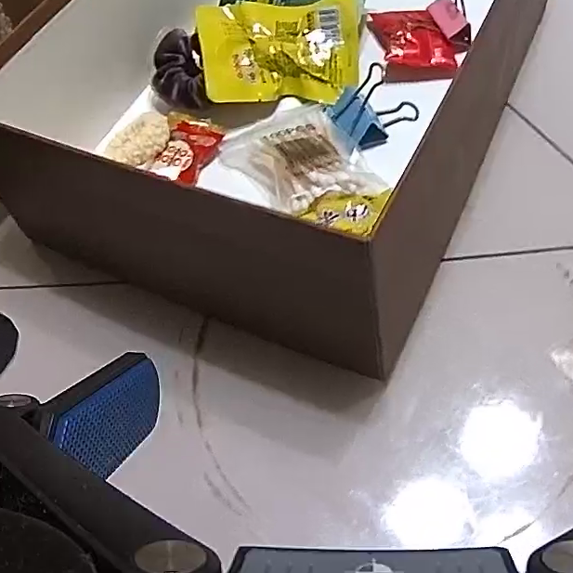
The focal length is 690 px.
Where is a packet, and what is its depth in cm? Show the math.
Location: (263, 50)
Edges: (203, 59), (357, 46)
Size in pixels = √((357 - 203)² + (59 - 46)²) = 155 px
Real size ≈ 10.1 cm
Distance = focal length × real size / size in pixels = 690 × 10.1 / 155 = 45.0 cm
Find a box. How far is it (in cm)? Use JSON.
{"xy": [340, 297], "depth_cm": 27.2}
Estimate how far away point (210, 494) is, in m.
0.29
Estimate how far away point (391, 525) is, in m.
0.28
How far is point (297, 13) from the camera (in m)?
0.46
